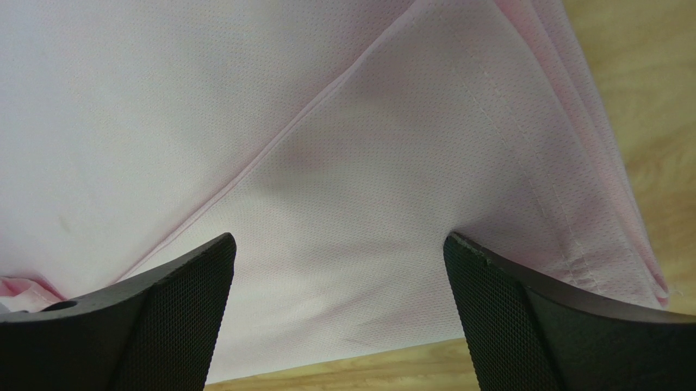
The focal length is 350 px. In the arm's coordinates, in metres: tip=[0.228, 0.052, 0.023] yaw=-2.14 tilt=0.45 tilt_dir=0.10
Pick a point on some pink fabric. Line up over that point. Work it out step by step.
Pink fabric: pixel (332, 129)
Going straight down, the gripper lands at: (352, 214)
Offset right in the image ≈ -0.008 m
Offset up in the image ≈ 0.040 m
Image right, in the arm's axes = (cos(yaw), sin(yaw)) = (cos(-2.14), sin(-2.14)) = (-0.539, -0.842)
Image up, in the arm's axes = (-sin(yaw), cos(yaw)) = (0.842, -0.539)
Move = offset right × image right + offset up × image up = -0.008 × (-0.539, -0.842) + 0.040 × (0.842, -0.539) = (0.038, -0.015) m
Goal = tip + move = (0.228, 0.052) + (0.038, -0.015) = (0.266, 0.037) m
Distance to move = √(0.038² + (-0.015)²) = 0.041 m
Already lined up (within 0.02 m)? 0.041 ≥ 0.02, so no
